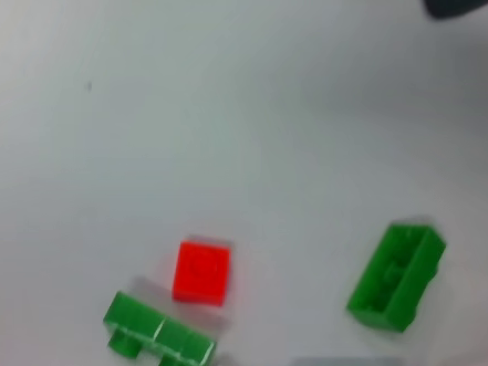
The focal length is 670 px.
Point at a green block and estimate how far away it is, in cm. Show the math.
Position in the image: (403, 267)
Edges: (373, 326), (423, 226)
Size in the image = √((423 - 373)² + (326 - 226)²) = 112 px
True size ≈ 3.3 cm
Distance from the camera = focal length · true size / size in the image = 670 · 3.3 / 112 = 19.7 cm
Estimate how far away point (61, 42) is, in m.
0.25
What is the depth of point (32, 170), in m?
0.22
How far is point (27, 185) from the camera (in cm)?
22.1
